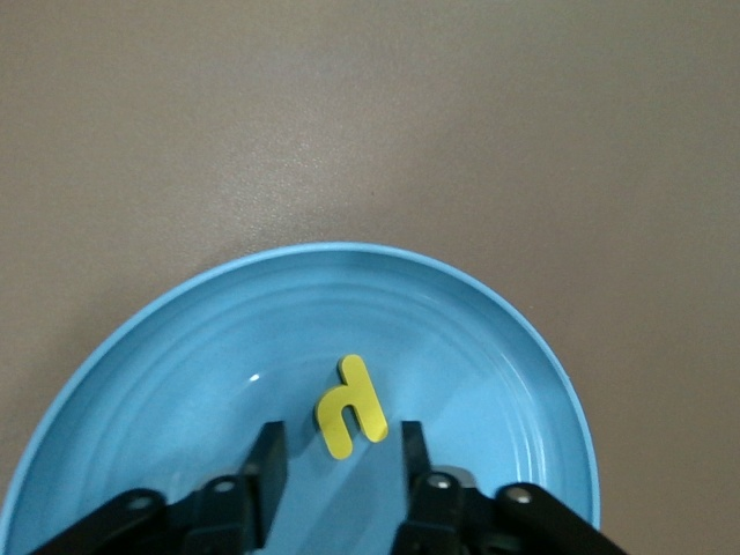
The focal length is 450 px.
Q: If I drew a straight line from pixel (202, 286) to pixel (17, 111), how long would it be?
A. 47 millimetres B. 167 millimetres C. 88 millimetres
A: C
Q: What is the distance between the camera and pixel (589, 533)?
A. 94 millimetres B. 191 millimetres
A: A
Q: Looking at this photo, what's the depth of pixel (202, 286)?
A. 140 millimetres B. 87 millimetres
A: A
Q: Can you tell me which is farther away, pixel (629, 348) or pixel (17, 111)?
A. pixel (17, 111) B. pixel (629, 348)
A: B
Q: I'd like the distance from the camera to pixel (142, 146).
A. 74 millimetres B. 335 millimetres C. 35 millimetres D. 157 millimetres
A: D
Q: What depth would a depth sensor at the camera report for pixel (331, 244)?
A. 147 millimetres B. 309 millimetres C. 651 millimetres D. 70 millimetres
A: A
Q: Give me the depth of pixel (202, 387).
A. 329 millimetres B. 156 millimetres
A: B
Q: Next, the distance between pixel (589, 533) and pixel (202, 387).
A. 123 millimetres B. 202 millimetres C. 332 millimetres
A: A
